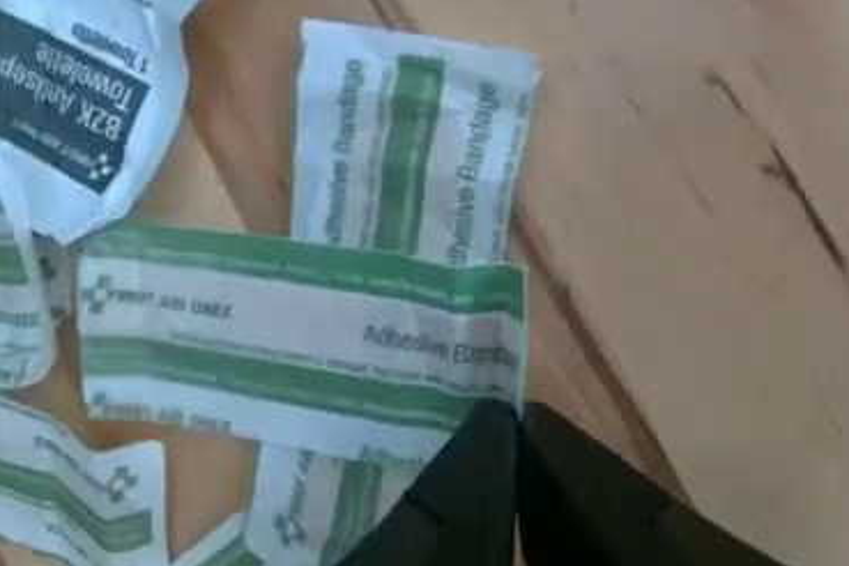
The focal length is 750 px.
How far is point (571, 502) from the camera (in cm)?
7.3
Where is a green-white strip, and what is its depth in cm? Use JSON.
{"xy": [465, 291], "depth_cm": 10.8}
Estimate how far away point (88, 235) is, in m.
0.13
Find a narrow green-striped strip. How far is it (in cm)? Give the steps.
Pixel: (419, 70)
Edge pixels: (390, 249), (422, 58)
Size in the image = sqrt((422 - 390)^2 + (249 - 58)^2) = 194 px
True size ≈ 2.7 cm
Depth = focal length * true size / size in the image = 750 * 2.7 / 194 = 10.4 cm
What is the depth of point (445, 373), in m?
0.11
